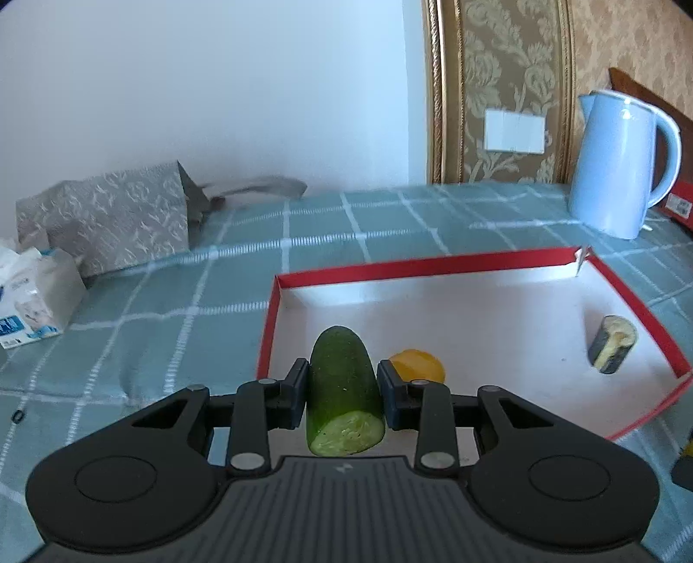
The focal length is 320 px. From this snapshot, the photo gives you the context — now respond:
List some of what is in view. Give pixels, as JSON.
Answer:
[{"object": "white tissue pack", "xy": [34, 298]}]

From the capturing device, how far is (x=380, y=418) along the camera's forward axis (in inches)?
4.32

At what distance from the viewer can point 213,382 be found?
0.219 m

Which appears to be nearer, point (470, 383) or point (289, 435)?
point (289, 435)

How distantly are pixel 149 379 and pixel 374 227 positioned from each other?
31.4cm

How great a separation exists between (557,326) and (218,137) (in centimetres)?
66.1

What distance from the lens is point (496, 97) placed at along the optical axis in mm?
535

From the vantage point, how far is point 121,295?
318 millimetres

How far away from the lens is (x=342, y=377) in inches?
4.83

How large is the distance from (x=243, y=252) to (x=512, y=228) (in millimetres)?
356

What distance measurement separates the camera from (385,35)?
517 mm

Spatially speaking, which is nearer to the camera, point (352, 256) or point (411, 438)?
point (411, 438)

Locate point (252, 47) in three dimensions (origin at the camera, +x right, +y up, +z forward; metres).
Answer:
(-0.180, 0.478, 0.492)

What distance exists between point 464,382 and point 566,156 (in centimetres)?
74.0

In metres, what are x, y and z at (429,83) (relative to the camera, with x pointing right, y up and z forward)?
(0.159, 0.382, 0.501)

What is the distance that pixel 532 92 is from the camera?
1.750ft

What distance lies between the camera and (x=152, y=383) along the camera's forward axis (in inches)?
8.48
